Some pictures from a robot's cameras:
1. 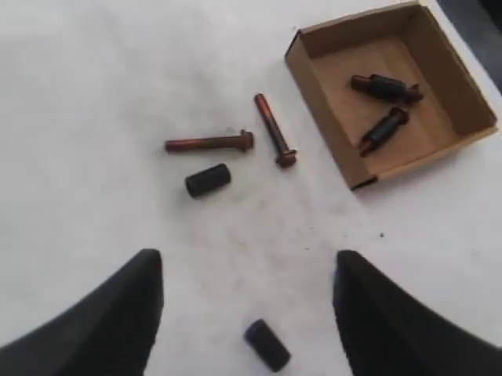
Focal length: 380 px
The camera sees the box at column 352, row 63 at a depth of 0.385 m.
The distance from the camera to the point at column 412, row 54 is 0.399 m.
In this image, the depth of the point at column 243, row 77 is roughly 0.361 m.
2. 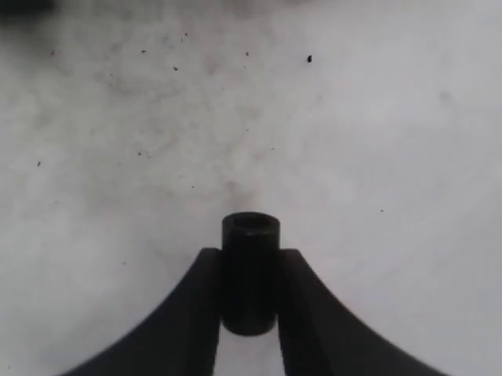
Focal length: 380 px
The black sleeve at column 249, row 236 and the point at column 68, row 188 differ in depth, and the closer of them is the black sleeve at column 249, row 236.
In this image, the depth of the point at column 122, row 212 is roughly 0.186 m.
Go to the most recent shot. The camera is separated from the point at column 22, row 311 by 0.173 m.
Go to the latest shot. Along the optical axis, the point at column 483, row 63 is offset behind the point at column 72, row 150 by 0.084 m.
